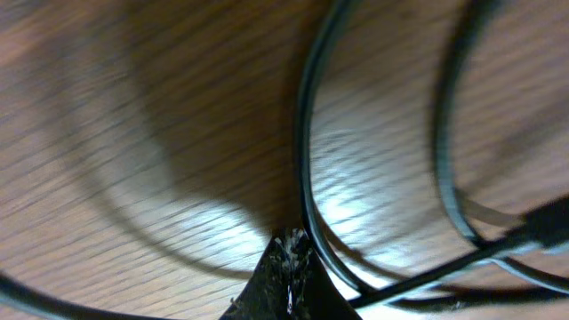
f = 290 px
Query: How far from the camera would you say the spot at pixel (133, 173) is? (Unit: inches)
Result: It's roughly 3.3 inches from the lens.
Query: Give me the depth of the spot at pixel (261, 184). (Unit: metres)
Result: Maybe 0.084 metres.
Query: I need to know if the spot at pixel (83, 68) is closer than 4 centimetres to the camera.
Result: no
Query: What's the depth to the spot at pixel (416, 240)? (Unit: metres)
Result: The spot at pixel (416, 240) sits about 0.096 metres away.
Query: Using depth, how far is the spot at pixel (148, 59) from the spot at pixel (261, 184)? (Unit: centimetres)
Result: ~4.3 centimetres
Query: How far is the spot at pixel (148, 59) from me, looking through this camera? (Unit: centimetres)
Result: The camera is 6.8 centimetres from the spot at pixel (148, 59).
